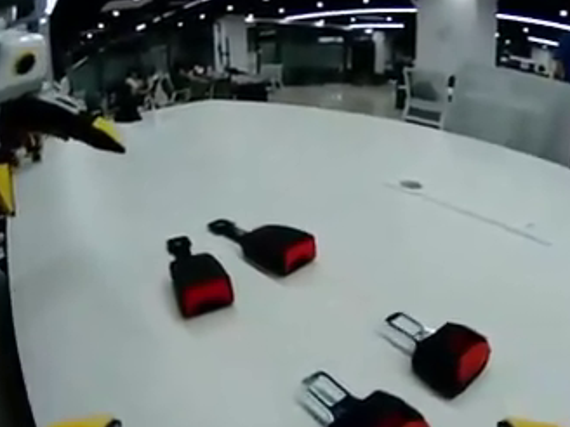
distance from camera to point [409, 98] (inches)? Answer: 116.7in or so.
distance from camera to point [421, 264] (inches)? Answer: 14.7in or so.
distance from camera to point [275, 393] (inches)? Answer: 8.9in or so.
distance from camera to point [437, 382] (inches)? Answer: 8.4in or so.
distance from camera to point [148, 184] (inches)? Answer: 25.5in or so.
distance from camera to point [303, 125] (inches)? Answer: 43.0in or so.
